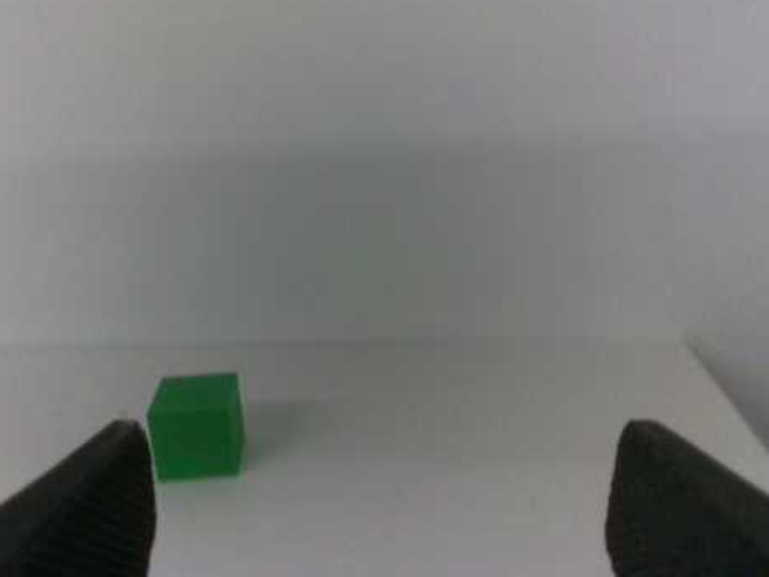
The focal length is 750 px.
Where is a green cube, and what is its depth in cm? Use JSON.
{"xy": [196, 426], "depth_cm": 47.3}
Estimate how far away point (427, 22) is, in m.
0.568
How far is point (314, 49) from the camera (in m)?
0.578
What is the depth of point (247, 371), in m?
0.625
